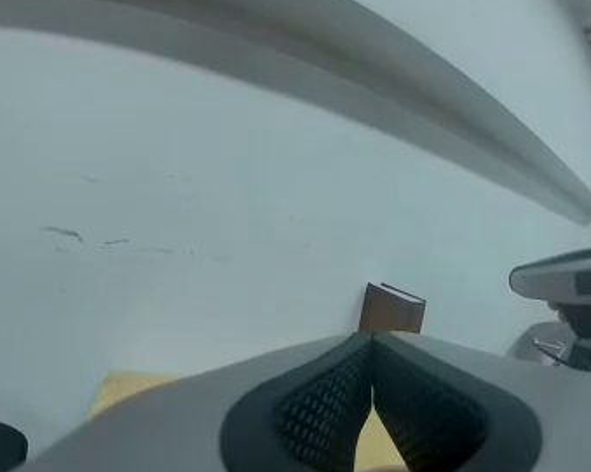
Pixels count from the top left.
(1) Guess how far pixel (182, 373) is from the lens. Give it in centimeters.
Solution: 50.4 cm
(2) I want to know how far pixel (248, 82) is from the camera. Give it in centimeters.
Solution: 48.9 cm
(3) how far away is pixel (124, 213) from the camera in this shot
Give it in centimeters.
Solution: 45.0 cm
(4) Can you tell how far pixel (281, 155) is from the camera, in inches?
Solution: 20.7 in
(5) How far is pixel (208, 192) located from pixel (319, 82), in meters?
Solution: 0.337 m
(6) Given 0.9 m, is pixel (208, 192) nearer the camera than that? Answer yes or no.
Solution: Yes
